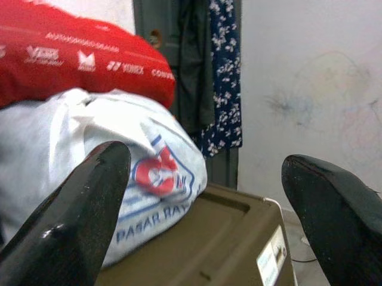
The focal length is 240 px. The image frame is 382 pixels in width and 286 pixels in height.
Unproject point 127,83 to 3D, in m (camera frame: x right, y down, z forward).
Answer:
(-0.128, -0.115, 0.473)

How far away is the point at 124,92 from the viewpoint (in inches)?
18.49

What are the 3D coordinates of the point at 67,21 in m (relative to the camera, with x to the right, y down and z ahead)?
(-0.211, -0.204, 0.406)

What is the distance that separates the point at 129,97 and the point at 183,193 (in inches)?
8.24

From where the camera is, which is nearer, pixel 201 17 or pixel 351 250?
pixel 351 250

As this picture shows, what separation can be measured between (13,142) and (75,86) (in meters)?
0.136

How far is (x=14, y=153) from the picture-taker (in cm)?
31.7

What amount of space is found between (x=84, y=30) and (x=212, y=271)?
439mm

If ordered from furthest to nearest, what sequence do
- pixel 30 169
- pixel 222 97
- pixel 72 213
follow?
pixel 222 97, pixel 30 169, pixel 72 213

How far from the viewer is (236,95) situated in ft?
4.035

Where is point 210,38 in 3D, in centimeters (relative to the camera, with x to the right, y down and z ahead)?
(6.8, -40.4, 93.5)

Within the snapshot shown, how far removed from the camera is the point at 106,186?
0.076m

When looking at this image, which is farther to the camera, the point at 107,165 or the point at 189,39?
the point at 189,39

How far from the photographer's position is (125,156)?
0.309 feet

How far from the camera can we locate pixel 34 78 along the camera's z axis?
36.9 cm

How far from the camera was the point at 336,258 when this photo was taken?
7.1cm

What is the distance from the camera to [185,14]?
0.893 m

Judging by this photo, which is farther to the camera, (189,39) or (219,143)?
(219,143)

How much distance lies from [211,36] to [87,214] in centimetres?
109.3

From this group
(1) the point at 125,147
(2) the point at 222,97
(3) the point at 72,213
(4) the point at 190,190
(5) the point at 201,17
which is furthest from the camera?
(2) the point at 222,97

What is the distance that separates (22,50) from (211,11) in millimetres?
840

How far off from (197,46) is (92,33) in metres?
0.574

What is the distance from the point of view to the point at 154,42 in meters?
0.836
